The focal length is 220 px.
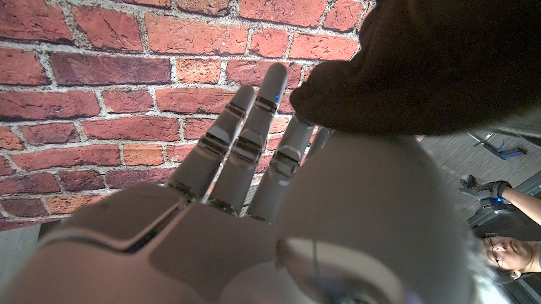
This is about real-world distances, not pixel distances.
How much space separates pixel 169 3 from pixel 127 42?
99 mm

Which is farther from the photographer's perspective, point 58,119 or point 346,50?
point 346,50

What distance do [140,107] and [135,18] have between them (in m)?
0.168

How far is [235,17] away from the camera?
43.4 centimetres

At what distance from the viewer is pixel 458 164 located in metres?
1.617

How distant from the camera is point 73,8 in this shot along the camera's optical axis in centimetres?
35.9

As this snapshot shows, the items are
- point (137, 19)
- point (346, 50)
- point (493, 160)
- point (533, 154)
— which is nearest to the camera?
point (137, 19)

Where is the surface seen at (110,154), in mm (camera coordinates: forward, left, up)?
(542, 381, -7)

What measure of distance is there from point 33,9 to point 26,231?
118.6 centimetres

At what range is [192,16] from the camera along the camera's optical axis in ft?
1.349

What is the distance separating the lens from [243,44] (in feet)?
1.558

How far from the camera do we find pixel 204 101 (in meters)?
0.531

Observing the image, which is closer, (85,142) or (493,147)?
(85,142)

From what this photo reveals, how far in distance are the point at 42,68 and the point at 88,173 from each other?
0.248m

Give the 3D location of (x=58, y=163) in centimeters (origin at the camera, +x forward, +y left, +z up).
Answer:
(51.9, 48.3, -2.6)

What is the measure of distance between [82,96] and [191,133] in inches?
8.37

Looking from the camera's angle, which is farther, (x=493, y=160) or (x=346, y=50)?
(x=493, y=160)

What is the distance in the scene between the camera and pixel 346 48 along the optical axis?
0.565m

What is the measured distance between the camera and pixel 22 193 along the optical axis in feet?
1.772

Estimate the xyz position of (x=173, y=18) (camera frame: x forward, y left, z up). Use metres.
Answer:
(0.404, 0.168, 0.213)

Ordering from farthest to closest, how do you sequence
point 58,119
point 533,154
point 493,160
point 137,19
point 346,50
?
point 493,160 > point 533,154 > point 346,50 > point 58,119 > point 137,19

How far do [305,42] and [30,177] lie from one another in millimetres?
689

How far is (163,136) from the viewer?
0.550 metres
